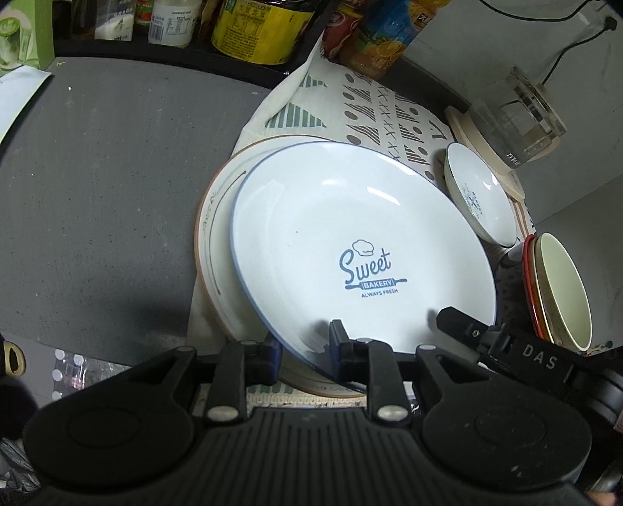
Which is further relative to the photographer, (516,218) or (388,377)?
(516,218)

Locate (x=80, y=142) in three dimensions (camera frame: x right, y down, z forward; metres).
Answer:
(-0.190, -0.098, 0.171)

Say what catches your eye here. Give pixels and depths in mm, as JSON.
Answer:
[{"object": "brown-rimmed plate", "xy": [212, 217], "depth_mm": 163}, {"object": "large white plate", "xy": [350, 217], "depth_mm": 212}]

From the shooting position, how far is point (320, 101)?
30.2cm

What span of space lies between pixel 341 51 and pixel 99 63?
1.107 feet

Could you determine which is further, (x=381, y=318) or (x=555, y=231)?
(x=555, y=231)

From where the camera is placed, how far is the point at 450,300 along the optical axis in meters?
0.21

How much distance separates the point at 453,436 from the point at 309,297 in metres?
0.13

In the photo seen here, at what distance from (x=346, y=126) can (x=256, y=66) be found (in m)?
0.12

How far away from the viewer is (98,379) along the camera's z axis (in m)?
0.13

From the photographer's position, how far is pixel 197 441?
49mm

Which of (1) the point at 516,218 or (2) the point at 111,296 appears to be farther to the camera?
(1) the point at 516,218

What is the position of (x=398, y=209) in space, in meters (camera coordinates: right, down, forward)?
(0.075, -0.042, 0.230)

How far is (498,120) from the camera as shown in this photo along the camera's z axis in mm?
359

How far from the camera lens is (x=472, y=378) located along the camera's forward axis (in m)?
0.07

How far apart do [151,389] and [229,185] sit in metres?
0.14

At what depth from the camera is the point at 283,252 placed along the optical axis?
7.04 inches

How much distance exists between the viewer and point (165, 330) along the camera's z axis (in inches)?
6.33
